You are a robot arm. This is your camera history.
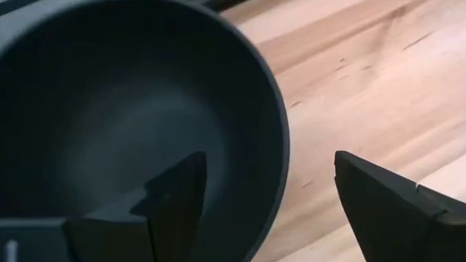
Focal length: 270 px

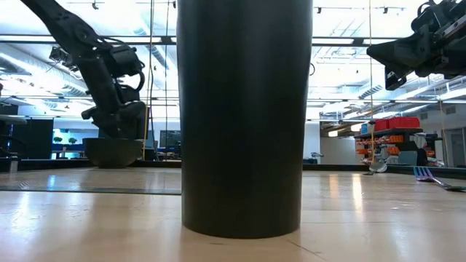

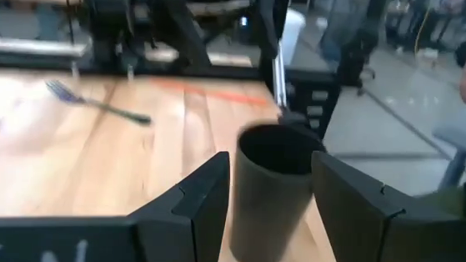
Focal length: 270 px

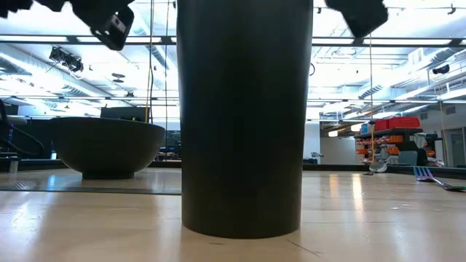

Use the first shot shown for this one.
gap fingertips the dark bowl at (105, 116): 132 mm
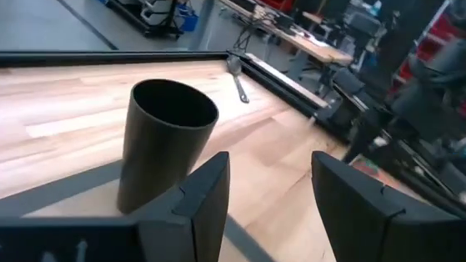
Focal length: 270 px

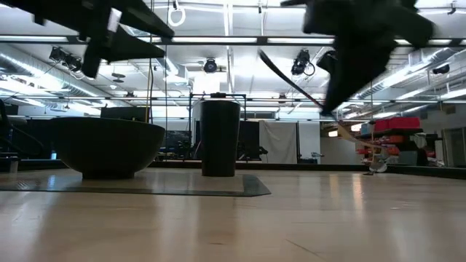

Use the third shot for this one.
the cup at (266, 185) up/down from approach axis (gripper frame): Down by 62 mm
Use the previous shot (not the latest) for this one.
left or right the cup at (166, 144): Left
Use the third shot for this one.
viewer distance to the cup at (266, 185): 206 mm
